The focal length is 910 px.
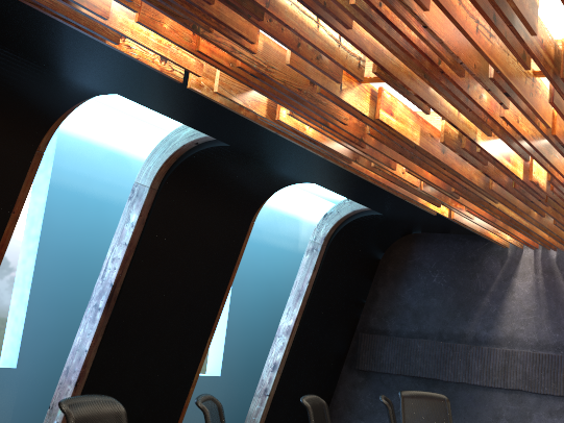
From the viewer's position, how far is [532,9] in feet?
12.2

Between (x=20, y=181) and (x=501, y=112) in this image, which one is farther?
(x=20, y=181)

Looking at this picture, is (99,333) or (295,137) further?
(99,333)

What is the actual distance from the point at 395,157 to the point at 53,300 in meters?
3.59

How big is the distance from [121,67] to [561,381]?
7.13 meters

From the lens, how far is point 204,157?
7768 mm

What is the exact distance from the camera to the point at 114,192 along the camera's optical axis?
908cm

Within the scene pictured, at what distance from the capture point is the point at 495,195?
7728mm

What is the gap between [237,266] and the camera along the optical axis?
9130 millimetres

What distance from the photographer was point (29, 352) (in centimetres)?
820

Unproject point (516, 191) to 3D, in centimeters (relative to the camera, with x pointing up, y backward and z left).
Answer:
(17, -732, -188)

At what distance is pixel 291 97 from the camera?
5243 mm

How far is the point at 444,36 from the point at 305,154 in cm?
351

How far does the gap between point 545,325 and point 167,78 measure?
6746mm

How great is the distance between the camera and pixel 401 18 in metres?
3.78

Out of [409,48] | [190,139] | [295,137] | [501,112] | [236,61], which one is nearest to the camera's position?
[409,48]

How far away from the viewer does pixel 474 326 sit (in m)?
11.2

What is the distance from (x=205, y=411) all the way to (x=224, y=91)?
1.86m

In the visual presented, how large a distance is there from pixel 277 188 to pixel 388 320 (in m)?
3.53

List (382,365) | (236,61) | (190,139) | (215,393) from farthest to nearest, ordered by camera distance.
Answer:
(382,365)
(215,393)
(190,139)
(236,61)

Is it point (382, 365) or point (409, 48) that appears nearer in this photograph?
point (409, 48)

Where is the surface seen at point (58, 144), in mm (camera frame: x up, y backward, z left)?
(619, -8358, 2037)

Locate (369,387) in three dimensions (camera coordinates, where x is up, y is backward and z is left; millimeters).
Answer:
(-2175, -11694, -1096)
